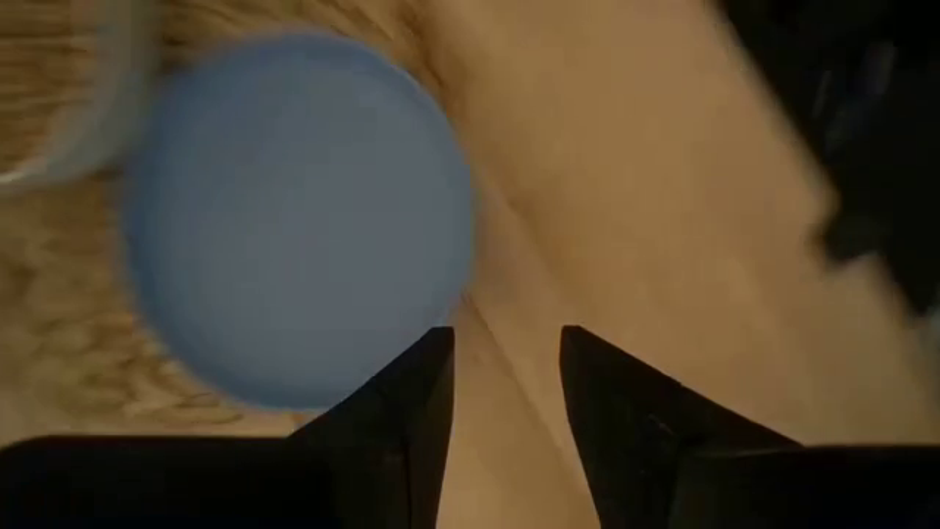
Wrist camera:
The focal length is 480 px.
The left-right offset of the plate @ (297, 216) with respect to the end effector is 11.4 centimetres left.
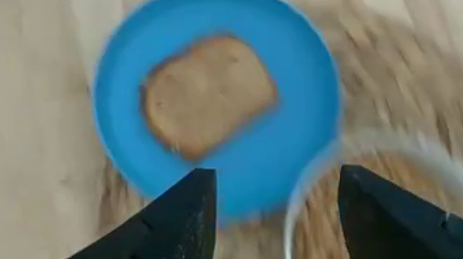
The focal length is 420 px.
The left-right offset of the toast @ (208, 96) with respect to the end effector is 4.1 centimetres left.
